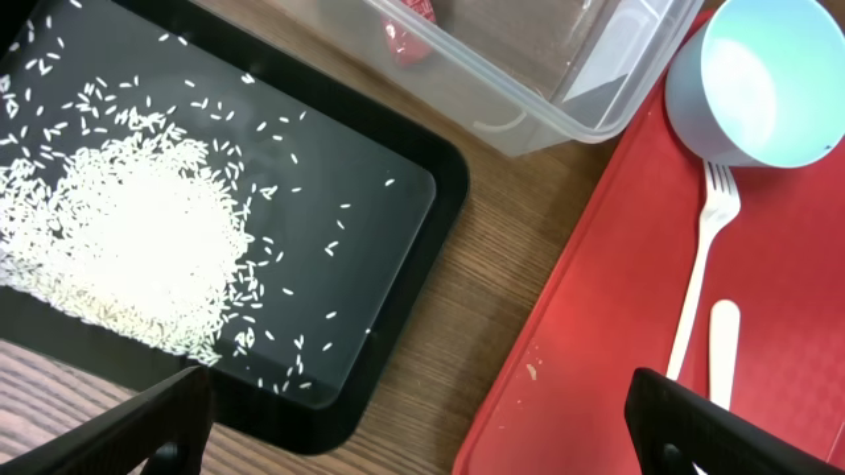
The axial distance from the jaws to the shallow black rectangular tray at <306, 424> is 0.104 m.
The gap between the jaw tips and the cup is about 0.372 m.
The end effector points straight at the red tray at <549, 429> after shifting 0.087 m right and 0.172 m down.
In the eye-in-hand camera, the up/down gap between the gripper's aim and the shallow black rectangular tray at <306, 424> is 0.134 m down.
